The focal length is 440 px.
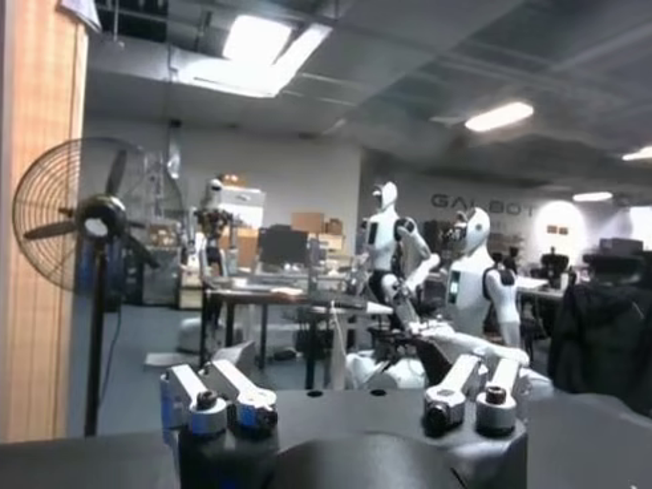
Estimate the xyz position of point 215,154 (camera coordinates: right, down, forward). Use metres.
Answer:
(-1.925, -1.561, 7.583)

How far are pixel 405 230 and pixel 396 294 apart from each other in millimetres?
437

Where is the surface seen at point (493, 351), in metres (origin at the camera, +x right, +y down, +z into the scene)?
(0.700, 0.447, 1.828)

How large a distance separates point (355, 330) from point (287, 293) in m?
2.204

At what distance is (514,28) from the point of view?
4.130m

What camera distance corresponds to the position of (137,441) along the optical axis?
55.8 cm

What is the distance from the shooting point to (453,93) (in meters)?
5.672

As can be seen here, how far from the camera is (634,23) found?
152.86 inches

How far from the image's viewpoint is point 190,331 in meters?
3.978

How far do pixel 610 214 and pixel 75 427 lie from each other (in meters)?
8.285

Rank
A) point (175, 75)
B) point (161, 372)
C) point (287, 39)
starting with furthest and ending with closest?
point (175, 75) > point (287, 39) > point (161, 372)

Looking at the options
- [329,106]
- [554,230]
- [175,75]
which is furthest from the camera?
[554,230]

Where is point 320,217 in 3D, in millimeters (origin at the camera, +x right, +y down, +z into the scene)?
(-96, -473, 7596)

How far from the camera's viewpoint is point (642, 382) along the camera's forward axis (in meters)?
2.123

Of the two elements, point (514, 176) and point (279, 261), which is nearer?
point (279, 261)

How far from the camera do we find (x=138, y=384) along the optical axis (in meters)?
3.023

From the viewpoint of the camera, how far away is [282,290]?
7.384 feet

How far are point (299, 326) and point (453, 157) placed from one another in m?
4.688

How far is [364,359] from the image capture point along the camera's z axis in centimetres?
299.1

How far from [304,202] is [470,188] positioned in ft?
9.615

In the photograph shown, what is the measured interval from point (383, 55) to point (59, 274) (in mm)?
4307

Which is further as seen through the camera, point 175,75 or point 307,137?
point 307,137

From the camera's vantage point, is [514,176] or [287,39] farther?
[514,176]
